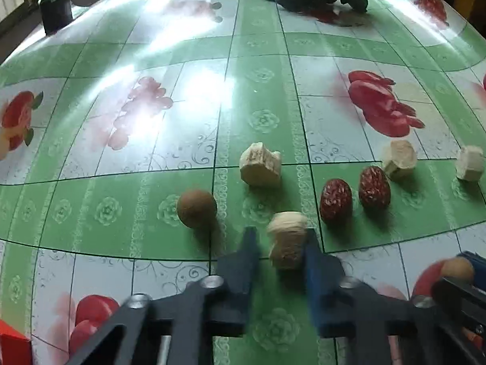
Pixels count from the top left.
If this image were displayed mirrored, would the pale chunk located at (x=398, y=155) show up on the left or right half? Left.
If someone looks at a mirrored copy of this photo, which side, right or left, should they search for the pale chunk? Left.
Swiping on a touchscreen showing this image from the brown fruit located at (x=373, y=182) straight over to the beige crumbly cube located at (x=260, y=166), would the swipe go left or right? Left.
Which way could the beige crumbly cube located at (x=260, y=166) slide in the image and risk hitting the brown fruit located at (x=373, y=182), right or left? Right.
